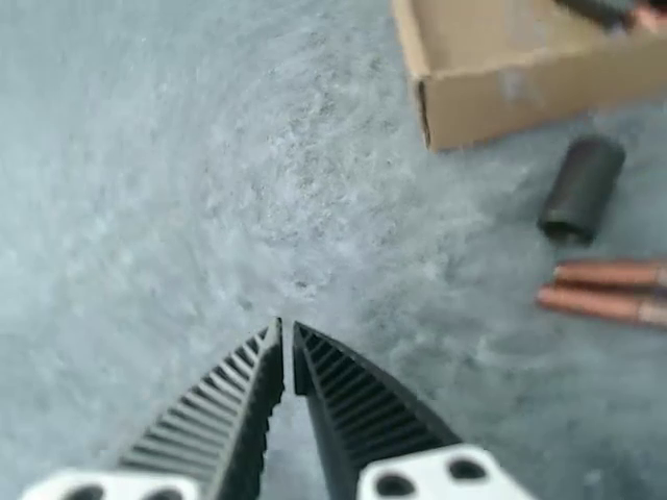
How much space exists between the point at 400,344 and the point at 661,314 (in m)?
0.07

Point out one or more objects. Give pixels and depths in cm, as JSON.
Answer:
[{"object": "bolts", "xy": [604, 303], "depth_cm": 13.7}, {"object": "sleeve", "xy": [581, 190], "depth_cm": 14.8}]

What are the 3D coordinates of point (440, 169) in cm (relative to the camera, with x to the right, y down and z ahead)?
(4.1, -3.2, 17.9)

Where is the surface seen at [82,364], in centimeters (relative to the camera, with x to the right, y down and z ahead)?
(-10.5, 4.7, 20.0)

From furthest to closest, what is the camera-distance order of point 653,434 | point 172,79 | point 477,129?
point 172,79 → point 477,129 → point 653,434

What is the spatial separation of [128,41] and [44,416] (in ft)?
0.67

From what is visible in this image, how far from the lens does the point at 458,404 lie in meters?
0.15

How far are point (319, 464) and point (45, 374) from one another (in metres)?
0.13

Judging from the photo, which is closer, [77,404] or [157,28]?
[77,404]

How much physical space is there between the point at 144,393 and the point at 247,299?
5.5 cm

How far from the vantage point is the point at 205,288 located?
0.634ft

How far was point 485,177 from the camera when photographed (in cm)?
17.2

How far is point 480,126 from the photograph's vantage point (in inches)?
6.58

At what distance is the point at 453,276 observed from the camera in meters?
0.16

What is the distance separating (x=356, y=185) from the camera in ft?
0.62

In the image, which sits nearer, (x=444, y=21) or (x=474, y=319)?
(x=474, y=319)

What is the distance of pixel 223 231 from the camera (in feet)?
0.66

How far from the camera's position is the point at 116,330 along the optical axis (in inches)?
7.88
